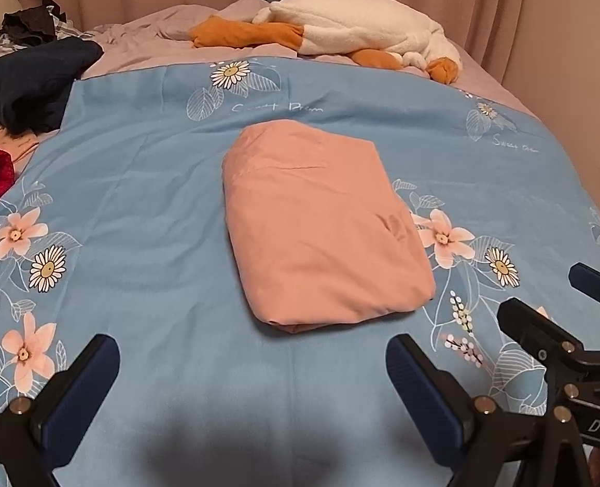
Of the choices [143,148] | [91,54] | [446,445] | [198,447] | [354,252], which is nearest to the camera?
[446,445]

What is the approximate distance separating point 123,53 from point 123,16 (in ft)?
2.27

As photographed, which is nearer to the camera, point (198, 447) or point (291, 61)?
point (198, 447)

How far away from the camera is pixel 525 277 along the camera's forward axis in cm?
38.0

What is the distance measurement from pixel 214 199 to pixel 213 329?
0.19 metres

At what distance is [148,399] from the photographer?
0.23 meters

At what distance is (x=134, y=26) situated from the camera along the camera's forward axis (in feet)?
2.62

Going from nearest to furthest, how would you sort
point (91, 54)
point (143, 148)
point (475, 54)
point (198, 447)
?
point (198, 447) < point (143, 148) < point (91, 54) < point (475, 54)

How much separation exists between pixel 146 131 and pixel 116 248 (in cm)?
27.2

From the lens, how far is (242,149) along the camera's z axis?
36.8cm

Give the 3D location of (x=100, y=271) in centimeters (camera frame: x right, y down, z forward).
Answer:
(-22.4, 3.2, 30.9)

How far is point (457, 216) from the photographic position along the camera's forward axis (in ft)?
1.45

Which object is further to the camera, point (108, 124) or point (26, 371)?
point (108, 124)

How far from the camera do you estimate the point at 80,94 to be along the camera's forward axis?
51.6 centimetres

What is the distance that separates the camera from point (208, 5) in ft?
3.36

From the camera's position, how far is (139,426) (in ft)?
0.69

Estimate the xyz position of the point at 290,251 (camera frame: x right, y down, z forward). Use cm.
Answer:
(-0.8, 0.6, 27.7)

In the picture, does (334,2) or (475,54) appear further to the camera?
(475,54)

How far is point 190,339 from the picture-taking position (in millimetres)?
275

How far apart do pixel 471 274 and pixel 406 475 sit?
0.26 metres

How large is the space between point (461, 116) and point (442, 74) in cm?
19.5

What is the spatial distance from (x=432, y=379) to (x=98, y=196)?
0.46 m

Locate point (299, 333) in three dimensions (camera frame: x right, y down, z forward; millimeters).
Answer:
(1, 85, 294)
